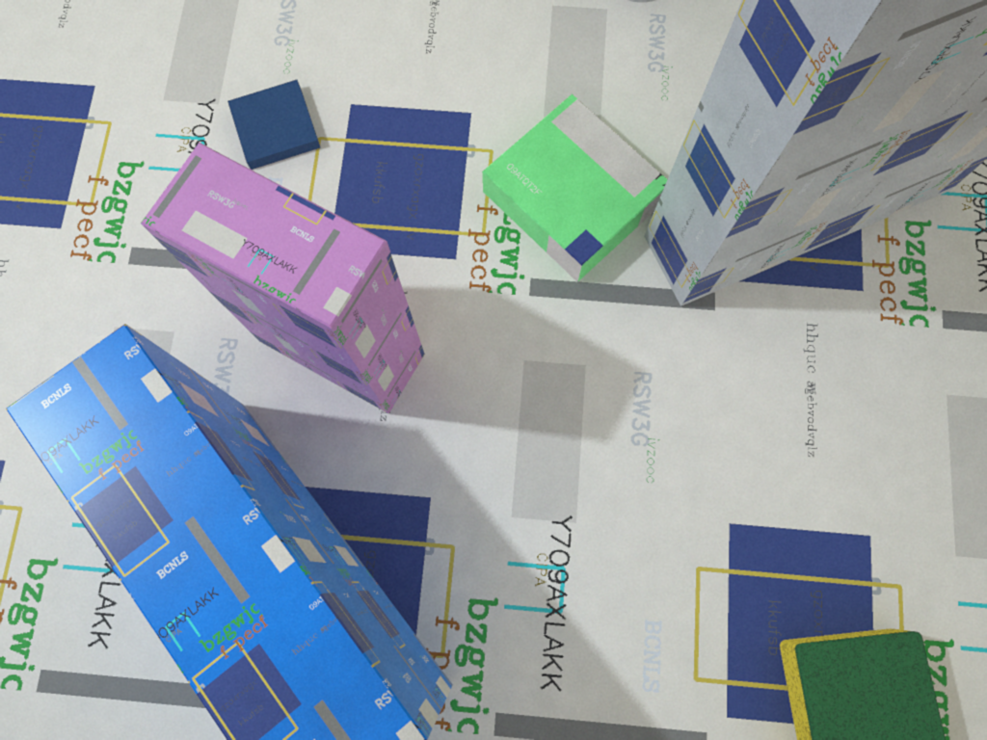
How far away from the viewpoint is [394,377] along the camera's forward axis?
44.8 cm

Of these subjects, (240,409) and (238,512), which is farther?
(240,409)

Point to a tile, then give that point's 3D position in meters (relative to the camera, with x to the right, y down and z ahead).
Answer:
(274,124), at (-0.140, -0.157, 0.518)

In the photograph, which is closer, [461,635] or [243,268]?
[243,268]

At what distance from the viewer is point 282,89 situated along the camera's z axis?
52.5 cm

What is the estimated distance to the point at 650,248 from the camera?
1.656 ft

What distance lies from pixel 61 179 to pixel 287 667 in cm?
38.1

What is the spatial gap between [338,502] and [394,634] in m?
0.10

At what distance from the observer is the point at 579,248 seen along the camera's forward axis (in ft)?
1.56

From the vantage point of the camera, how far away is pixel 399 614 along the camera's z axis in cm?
44.7

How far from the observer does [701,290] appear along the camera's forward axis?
0.48m

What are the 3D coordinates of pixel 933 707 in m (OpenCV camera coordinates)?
(0.222, 0.170, 0.408)

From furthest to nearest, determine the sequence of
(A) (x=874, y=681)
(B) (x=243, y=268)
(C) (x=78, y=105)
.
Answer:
(C) (x=78, y=105), (A) (x=874, y=681), (B) (x=243, y=268)

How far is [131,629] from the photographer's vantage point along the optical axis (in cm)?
45.0

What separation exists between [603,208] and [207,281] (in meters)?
0.23

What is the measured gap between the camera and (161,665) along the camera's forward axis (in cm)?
44.5

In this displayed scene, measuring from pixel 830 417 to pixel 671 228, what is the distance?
0.482 ft

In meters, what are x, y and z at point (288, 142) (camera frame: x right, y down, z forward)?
(-0.130, -0.145, 0.515)
